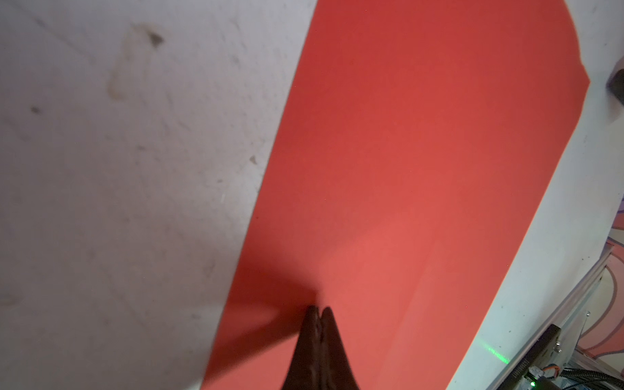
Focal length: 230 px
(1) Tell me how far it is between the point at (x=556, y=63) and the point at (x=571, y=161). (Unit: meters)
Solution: 0.105 meters
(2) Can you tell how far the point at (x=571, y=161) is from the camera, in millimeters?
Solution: 185 millimeters
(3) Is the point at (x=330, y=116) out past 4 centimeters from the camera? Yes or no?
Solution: Yes
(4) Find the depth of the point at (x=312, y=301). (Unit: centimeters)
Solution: 9.6 centimeters
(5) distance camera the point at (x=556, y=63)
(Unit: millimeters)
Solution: 126 millimeters
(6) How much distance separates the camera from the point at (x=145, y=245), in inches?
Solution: 2.4 inches
